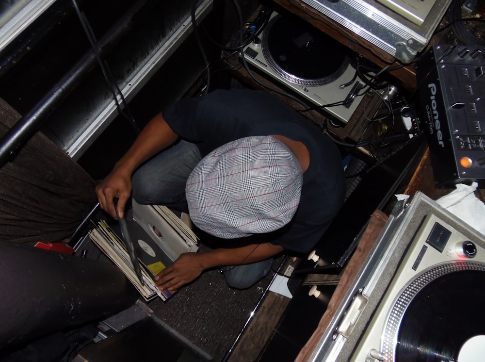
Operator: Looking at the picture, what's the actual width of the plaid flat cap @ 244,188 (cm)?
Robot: 22.3 cm.
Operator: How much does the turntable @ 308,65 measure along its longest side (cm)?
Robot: 39.7 cm.
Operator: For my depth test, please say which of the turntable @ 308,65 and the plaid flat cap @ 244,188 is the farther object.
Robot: The turntable.
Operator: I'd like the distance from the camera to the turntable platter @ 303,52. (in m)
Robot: 1.507 m.
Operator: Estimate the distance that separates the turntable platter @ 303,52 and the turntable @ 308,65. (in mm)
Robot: 50 mm.
